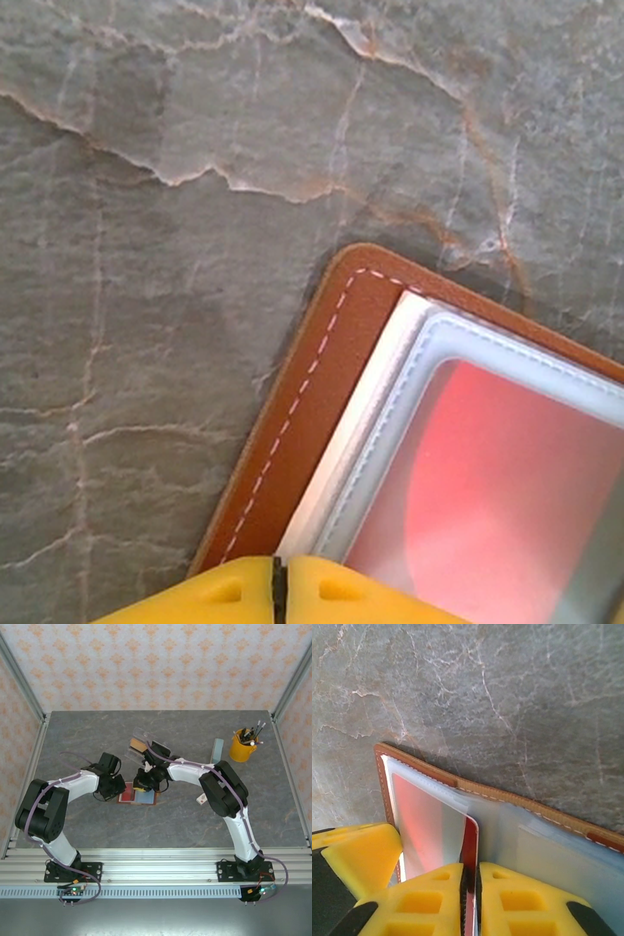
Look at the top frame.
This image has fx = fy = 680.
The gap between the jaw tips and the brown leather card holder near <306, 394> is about 2.8 cm.
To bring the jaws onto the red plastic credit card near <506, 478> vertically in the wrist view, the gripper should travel 1.1 cm up.
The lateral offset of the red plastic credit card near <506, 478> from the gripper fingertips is 3.3 cm right.
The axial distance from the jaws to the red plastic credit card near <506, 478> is 1.2 cm.
